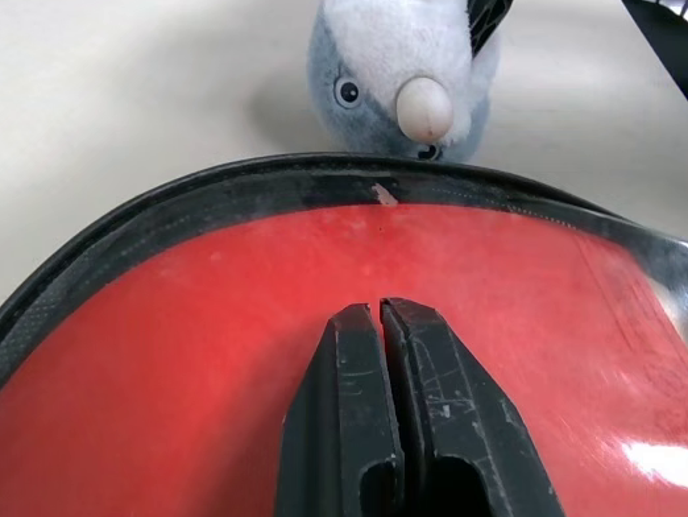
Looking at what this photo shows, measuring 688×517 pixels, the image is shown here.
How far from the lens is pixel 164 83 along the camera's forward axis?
210 mm

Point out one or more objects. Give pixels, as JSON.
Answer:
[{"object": "table tennis paddle", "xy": [301, 362]}]

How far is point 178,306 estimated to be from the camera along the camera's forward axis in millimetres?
110

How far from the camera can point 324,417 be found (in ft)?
0.214

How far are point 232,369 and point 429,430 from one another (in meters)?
0.049

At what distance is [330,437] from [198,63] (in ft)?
0.666

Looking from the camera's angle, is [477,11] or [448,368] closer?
[448,368]

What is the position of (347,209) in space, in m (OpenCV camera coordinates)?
(0.001, -0.013, 0.136)

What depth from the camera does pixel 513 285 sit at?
5.01 inches

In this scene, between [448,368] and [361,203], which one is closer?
[448,368]

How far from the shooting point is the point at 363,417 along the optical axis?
0.208 ft

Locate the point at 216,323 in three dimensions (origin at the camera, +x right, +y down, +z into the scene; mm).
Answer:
(-27, 14, 107)

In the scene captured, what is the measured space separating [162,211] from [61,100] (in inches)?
4.26

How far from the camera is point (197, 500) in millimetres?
83

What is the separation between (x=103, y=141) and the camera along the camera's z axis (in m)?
0.180

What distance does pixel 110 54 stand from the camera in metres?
0.223

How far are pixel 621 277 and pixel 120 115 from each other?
177 mm

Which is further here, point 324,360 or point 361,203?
point 361,203
